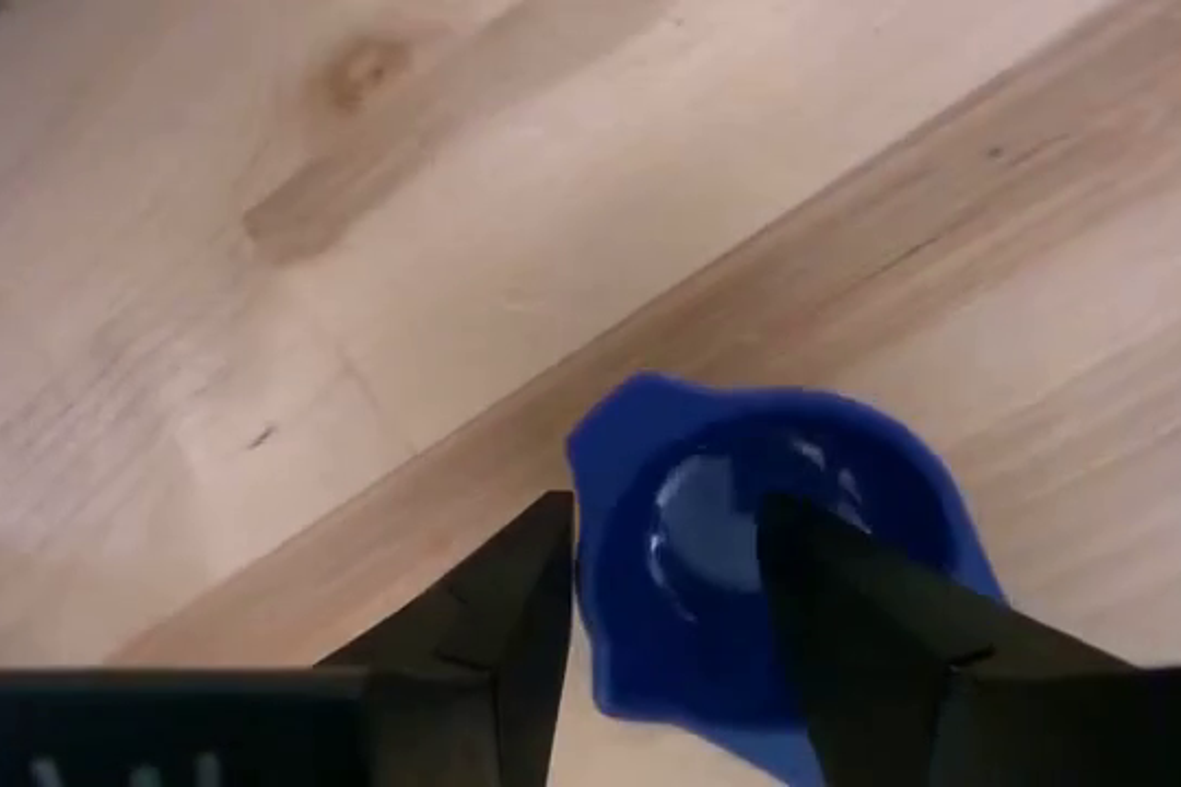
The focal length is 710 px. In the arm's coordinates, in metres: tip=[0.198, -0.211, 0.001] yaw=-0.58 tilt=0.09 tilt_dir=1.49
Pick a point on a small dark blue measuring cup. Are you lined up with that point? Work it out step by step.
Small dark blue measuring cup: pixel (707, 560)
Going straight down, the gripper lands at: (664, 524)
Gap right in the image ≈ 0.007 m
Gap up in the image ≈ -0.005 m
Image right, in the arm's axes = (cos(yaw), sin(yaw)) = (cos(-0.58), sin(-0.58)) = (0.836, -0.548)
Image up, in the arm's axes = (-sin(yaw), cos(yaw)) = (0.548, 0.836)
Move = gap right × image right + gap up × image up = 0.007 × (0.836, -0.548) + (-0.005) × (0.548, 0.836) = (0.003, -0.008) m
Target = tip + move = (0.198, -0.211) + (0.003, -0.008) = (0.201, -0.219) m
Length of the move = √(0.003² + (-0.008)²) = 0.009 m
Lined up (within 0.02 m)? 0.009 < 0.02, so yes
